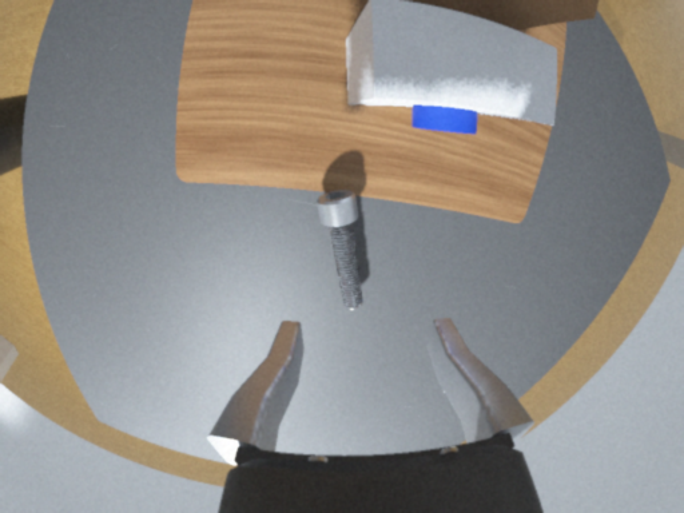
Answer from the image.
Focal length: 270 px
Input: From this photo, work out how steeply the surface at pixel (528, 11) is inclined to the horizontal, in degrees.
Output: 90
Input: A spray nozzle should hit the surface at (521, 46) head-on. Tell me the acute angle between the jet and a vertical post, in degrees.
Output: 0
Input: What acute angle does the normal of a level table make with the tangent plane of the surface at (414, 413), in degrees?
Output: 90
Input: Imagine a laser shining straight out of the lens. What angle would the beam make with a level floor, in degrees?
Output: 59
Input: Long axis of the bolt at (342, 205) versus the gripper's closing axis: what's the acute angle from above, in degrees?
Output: 82
